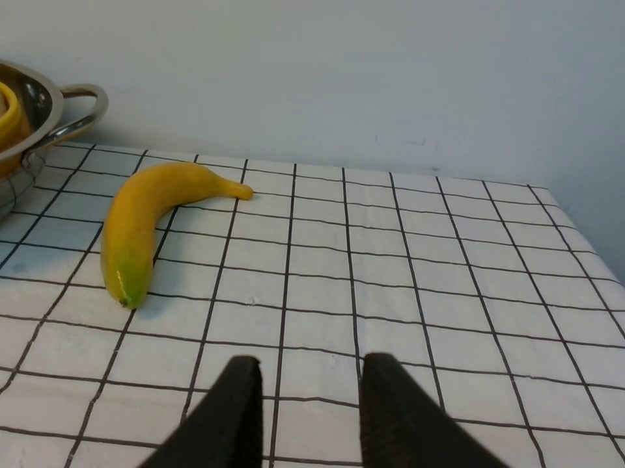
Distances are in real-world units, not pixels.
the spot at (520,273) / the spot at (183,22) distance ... 34.7 centimeters
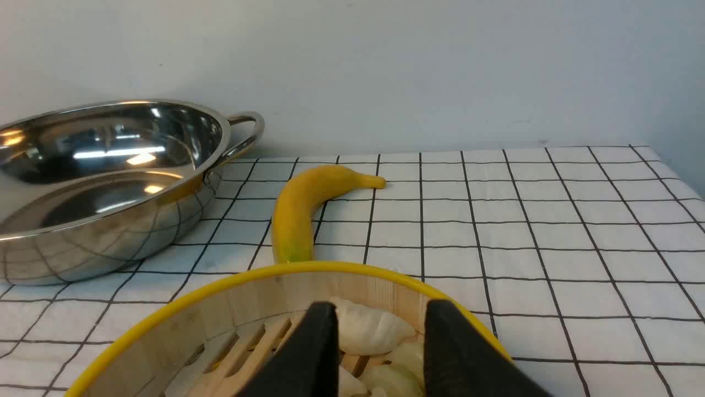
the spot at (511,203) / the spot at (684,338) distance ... 18.9 centimeters
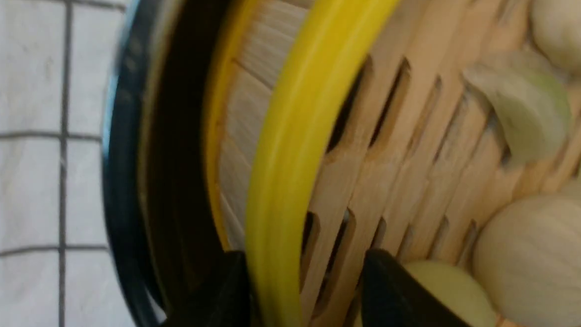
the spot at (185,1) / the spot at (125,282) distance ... 6.7 centimeters
